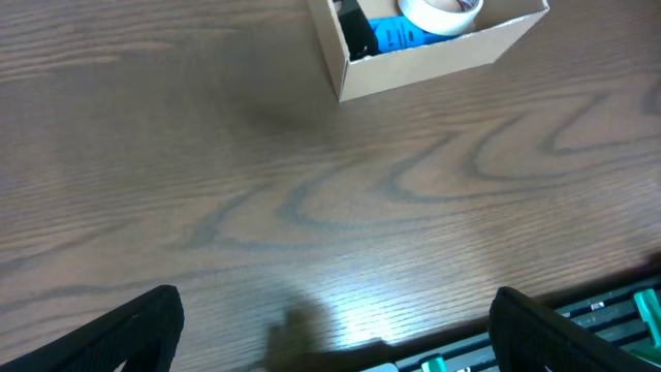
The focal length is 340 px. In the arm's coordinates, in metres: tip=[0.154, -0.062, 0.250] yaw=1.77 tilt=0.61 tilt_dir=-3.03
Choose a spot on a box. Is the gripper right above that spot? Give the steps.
Box: at (370, 75)
Spot straight below the gripper: (317, 255)
Error right in the picture ≈ 0.046 m
Error up in the picture ≈ 0.168 m
Picture right, in the arm's axes = (cos(yaw), sin(yaw)) = (cos(1.77), sin(1.77)) = (-0.198, 0.980)
Picture up, in the arm's axes = (-sin(yaw), cos(yaw)) = (-0.980, -0.198)
Move = error right · picture right + error up · picture up = 0.046 · (-0.198, 0.980) + 0.168 · (-0.980, -0.198) = (-0.174, 0.012) m
Target = tip + move = (0.154, -0.062) + (-0.174, 0.012) = (-0.020, -0.050) m
Length of the move = √((-0.174)² + 0.012²) = 0.174 m
Lined up (within 0.02 m)? 0.174 ≥ 0.02, so no
